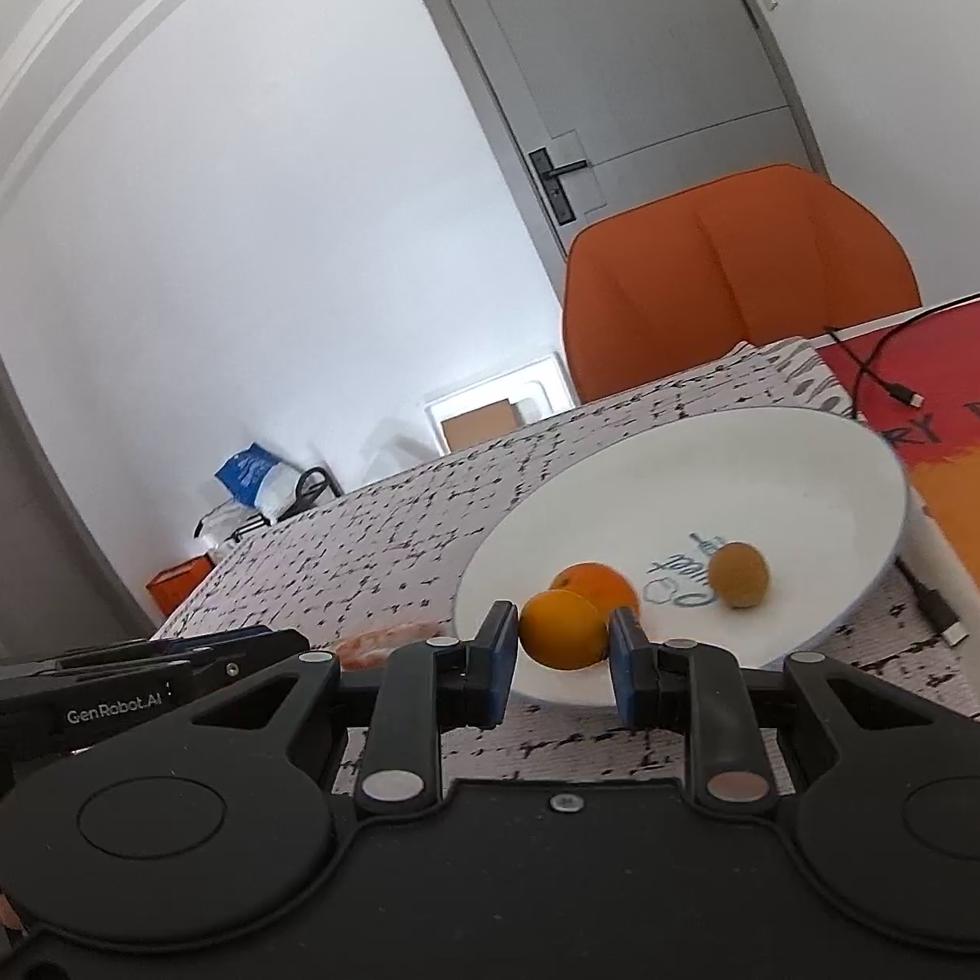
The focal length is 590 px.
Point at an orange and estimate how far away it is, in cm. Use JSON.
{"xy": [560, 626], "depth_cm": 12.6}
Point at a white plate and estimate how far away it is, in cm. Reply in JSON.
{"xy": [796, 484], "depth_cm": 26.7}
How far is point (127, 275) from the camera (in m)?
1.683
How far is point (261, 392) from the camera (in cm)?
187.1
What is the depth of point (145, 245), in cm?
163.0
